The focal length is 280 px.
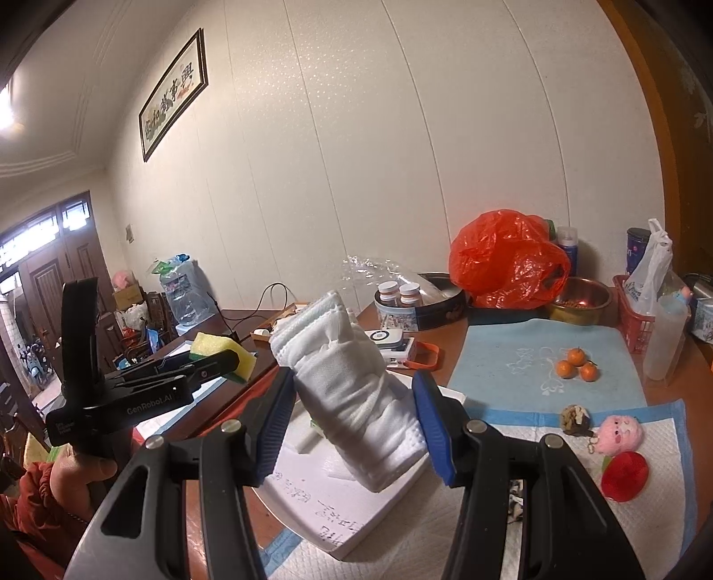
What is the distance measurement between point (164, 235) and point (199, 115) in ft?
3.480

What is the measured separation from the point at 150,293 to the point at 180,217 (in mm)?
1455

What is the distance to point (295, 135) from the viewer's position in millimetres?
901

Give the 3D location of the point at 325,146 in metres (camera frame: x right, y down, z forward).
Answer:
(-0.103, -0.554, 0.869)

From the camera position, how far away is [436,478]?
0.301 m

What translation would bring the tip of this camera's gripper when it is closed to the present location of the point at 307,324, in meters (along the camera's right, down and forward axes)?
(-0.023, -0.026, -0.003)

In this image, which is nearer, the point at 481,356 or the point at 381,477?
the point at 381,477

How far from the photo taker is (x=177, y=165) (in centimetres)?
134.2

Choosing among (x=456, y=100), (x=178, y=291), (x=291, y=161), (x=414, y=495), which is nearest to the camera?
(x=414, y=495)

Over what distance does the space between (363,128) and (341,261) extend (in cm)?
50.4

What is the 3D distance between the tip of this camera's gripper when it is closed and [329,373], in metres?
0.021

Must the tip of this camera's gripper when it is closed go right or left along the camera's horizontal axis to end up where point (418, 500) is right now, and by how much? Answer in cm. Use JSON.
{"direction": "right", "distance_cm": 8.1}

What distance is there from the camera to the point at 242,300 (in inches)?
59.16

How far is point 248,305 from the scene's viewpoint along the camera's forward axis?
148.3 centimetres

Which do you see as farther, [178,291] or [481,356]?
[178,291]

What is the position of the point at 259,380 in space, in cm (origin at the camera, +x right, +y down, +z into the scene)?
(-28.5, 23.9, 76.9)

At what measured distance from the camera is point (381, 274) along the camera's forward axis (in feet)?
2.874

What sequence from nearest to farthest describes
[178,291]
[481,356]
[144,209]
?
[481,356] < [178,291] < [144,209]

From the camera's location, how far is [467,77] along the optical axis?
55.0 cm

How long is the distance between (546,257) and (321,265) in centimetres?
83.9

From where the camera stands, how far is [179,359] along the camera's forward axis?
8.82 inches

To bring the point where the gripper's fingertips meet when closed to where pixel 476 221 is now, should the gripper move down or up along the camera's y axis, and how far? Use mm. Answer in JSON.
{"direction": "up", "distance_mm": 239}

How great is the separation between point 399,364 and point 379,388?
45.1cm

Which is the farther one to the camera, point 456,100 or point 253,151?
point 253,151

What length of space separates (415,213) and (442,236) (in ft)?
0.375

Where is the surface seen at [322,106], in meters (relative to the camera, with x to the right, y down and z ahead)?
(-0.114, -0.694, 0.801)

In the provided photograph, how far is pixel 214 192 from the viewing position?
125.7 cm
